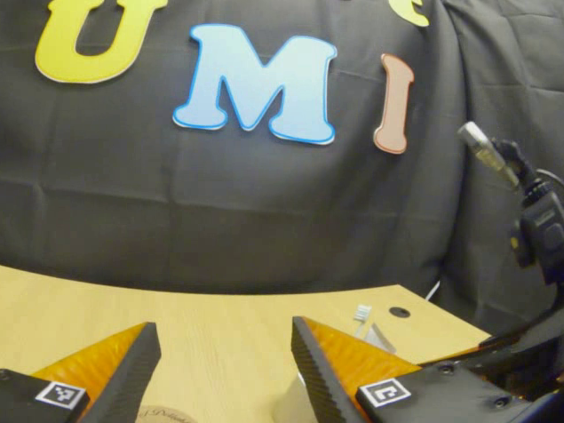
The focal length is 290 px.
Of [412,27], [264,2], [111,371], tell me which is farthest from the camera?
[412,27]

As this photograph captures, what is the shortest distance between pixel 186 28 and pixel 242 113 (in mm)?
285

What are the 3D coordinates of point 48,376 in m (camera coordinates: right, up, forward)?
(-0.082, -0.075, 0.062)

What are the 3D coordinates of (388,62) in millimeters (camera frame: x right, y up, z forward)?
(356, 504, 728)

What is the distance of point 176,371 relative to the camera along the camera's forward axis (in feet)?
1.051

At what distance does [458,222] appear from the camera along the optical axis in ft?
2.744

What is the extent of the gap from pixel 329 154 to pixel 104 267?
2.110 ft

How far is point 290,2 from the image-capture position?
59.8 centimetres

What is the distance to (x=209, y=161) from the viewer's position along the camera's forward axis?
60.8 centimetres

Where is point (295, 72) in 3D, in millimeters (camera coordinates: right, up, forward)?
(48, 392, 639)

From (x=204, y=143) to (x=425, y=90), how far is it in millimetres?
777

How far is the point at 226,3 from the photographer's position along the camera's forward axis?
21.18 inches

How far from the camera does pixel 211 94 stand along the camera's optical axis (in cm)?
57.7

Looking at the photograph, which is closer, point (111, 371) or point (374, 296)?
point (111, 371)

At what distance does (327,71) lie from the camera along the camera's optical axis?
67.2 centimetres

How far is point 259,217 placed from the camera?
0.681 m

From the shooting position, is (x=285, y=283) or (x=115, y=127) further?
(x=285, y=283)

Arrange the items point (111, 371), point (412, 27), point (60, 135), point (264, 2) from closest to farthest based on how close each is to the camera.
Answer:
1. point (111, 371)
2. point (60, 135)
3. point (264, 2)
4. point (412, 27)

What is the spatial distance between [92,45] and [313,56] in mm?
562

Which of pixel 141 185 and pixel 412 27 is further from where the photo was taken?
pixel 412 27

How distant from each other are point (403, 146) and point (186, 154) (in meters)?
0.622

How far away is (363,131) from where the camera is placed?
2.433 ft

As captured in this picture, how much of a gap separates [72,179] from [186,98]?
33.2 centimetres
